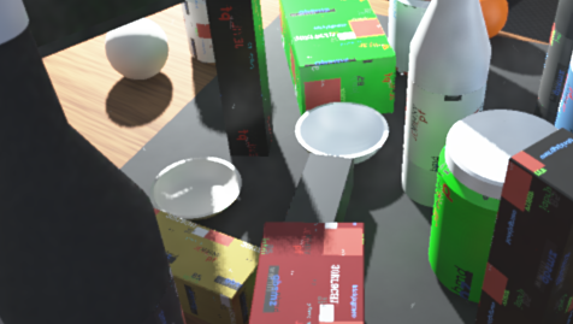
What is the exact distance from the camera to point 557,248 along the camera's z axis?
0.300 m

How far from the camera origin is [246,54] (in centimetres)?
54.0

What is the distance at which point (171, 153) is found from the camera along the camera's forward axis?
0.624 m

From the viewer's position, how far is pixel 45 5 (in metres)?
0.546

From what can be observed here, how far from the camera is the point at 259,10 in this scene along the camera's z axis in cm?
54.6

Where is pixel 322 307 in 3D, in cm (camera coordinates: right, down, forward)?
(2.0, 8.1, 35.6)

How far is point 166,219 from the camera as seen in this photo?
49.5cm

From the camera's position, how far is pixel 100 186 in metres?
0.263

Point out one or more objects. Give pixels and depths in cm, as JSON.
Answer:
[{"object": "box", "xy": [542, 257], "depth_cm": 31.2}, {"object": "bowl", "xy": [342, 130], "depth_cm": 62.5}]

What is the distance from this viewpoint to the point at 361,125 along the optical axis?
62.0 cm
